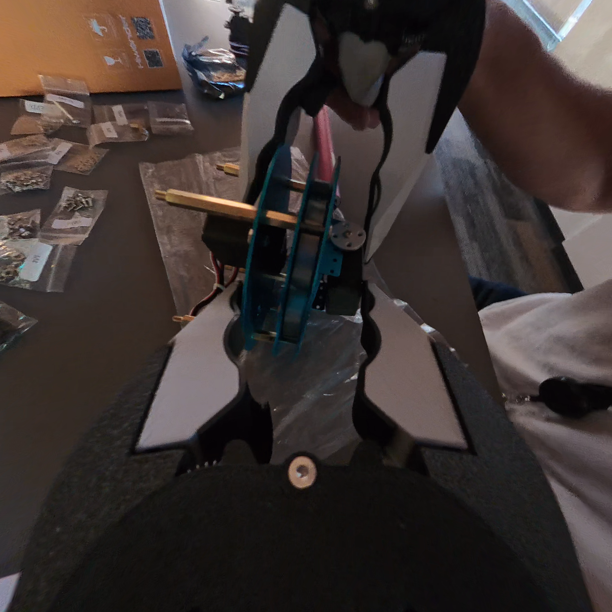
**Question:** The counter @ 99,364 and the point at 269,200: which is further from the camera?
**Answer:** Looks like the counter @ 99,364.

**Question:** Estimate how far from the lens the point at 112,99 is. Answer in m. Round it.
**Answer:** Depth: 0.30 metres.

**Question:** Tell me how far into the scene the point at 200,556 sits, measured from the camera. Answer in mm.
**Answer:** Maybe 41 millimetres.

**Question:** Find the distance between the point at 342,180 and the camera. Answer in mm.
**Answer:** 290 millimetres or so.

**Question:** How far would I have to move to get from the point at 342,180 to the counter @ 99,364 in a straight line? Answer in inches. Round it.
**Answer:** Estimated: 11 inches.

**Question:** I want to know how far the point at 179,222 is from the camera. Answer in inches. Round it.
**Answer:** The camera is 9 inches from the point at 179,222.

